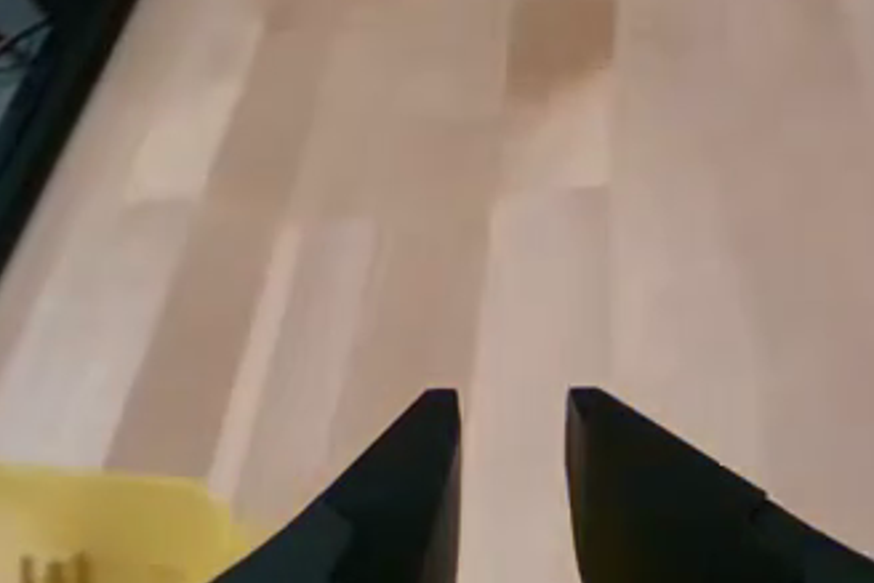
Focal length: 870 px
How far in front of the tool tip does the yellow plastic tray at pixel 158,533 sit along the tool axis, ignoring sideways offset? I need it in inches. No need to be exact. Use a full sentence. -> Measured along the approach axis, the fingertips are short of the yellow plastic tray at pixel 158,533 by 5in.
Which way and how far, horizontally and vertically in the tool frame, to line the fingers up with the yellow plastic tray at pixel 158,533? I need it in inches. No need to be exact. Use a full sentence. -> In the gripper frame, pointing the fingers straight at the yellow plastic tray at pixel 158,533 calls for a shift of 4in left and 4in down.
